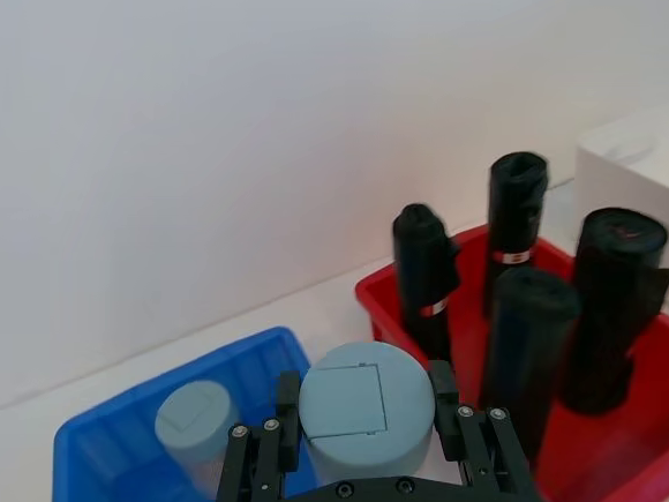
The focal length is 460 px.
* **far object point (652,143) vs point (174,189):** point (652,143)
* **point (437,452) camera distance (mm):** 343
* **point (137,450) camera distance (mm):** 350
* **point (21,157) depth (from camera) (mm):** 329
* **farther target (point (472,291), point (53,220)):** point (472,291)
